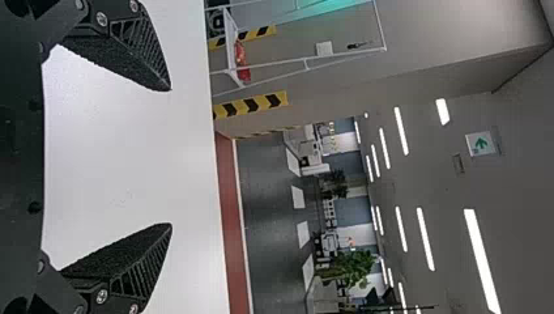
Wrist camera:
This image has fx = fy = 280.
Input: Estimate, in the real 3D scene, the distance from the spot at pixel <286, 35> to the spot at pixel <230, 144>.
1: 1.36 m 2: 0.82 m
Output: 1
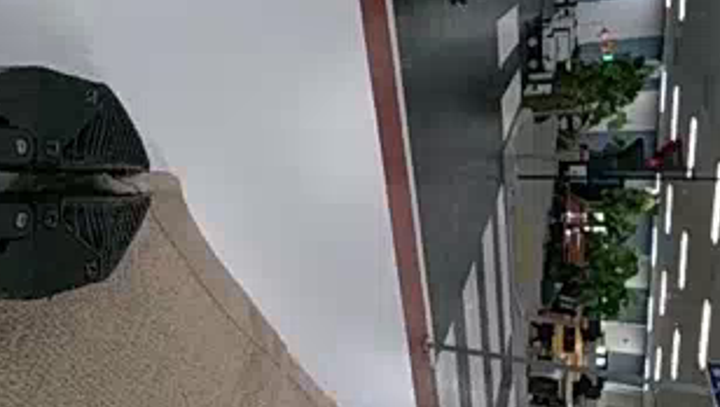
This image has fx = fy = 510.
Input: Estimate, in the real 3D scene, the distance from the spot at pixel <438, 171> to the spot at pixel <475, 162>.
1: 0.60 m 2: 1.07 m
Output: 2
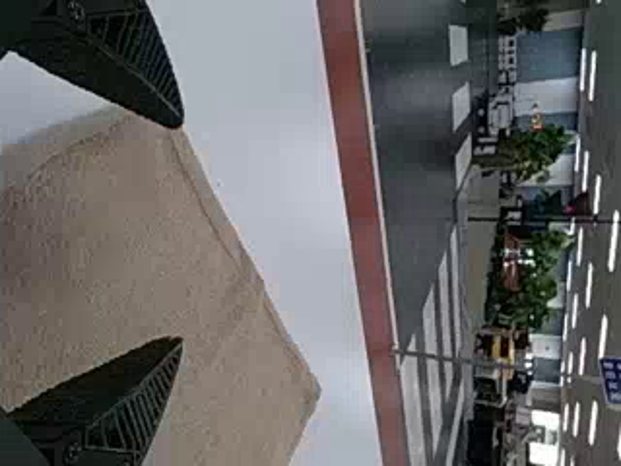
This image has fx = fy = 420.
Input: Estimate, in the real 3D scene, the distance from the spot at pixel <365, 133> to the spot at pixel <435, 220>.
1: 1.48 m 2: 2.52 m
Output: 2
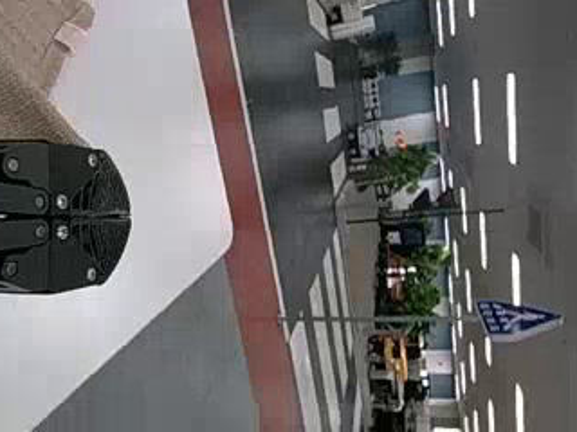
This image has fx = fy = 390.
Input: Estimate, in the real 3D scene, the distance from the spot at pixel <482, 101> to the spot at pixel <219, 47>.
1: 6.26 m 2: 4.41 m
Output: 1
